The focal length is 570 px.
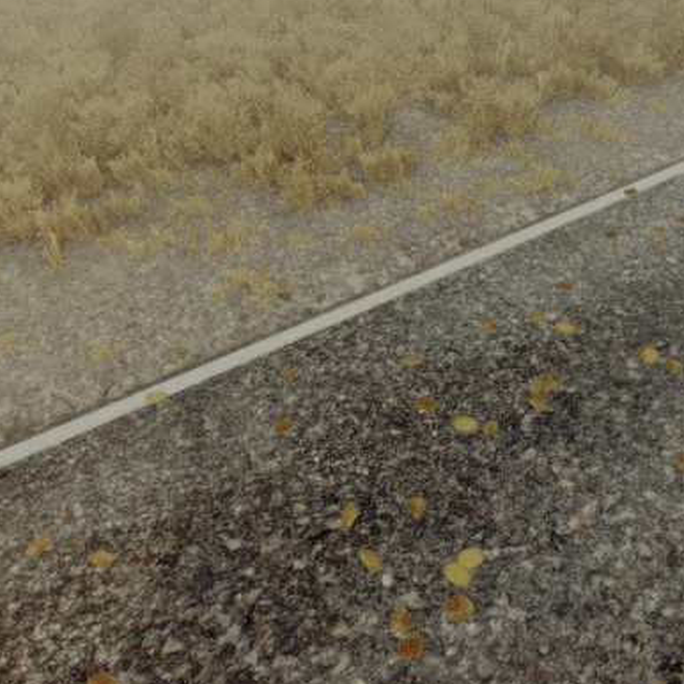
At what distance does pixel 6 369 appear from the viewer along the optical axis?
489 centimetres

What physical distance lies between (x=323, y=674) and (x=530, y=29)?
9.54 m

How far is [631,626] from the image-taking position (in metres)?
2.66

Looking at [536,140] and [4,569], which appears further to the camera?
[536,140]

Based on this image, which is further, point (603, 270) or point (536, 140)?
point (536, 140)

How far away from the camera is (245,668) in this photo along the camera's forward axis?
9.22 feet

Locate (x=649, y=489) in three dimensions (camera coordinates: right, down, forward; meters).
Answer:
(1.85, 0.89, 3.16)

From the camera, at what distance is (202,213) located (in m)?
6.21

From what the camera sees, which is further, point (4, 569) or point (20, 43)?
point (20, 43)

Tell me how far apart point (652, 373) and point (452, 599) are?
2.20m

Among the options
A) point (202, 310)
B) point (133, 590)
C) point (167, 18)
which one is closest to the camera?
point (133, 590)

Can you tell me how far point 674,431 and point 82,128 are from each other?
724cm

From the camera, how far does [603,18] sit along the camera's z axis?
349 inches

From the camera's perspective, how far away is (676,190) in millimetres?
5454

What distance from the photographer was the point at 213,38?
8877mm

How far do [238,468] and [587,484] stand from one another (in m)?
2.18

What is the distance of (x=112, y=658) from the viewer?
296cm

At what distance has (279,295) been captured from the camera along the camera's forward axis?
5.18m

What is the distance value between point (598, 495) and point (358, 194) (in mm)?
4077

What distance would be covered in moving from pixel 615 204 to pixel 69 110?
21.8 ft

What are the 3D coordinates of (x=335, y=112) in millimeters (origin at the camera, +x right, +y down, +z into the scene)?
(-26, -3015, 7708)

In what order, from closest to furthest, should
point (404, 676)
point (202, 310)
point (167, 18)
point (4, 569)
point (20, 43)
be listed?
point (404, 676) < point (4, 569) < point (202, 310) < point (20, 43) < point (167, 18)

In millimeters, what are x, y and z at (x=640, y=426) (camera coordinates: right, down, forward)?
(1969, 553, 3484)
